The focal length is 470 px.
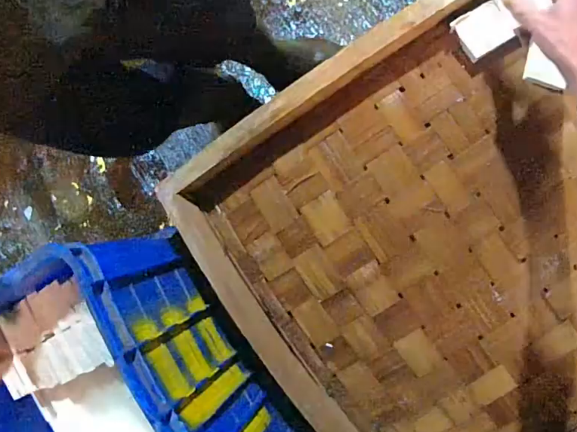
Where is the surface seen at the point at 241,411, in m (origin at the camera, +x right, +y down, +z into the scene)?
(-0.068, 0.253, 0.562)

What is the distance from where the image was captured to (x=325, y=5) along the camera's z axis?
109.5 cm

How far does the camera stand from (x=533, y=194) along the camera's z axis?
0.485 meters

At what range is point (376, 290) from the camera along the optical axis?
1.778 feet

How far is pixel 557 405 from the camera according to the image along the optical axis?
493mm

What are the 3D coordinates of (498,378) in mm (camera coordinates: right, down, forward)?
(245, 210, 509)

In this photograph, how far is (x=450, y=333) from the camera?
0.523m

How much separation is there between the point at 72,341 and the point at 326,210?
1.198 ft

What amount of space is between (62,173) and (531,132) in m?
1.318

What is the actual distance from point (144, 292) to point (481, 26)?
494mm

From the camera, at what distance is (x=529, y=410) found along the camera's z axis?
0.502 m

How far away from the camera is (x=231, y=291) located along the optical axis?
1.829 feet

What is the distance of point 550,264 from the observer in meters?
0.484

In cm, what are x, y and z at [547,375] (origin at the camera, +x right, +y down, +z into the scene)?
(30.7, 21.4, 49.2)

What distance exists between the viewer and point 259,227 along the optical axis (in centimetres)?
57.9
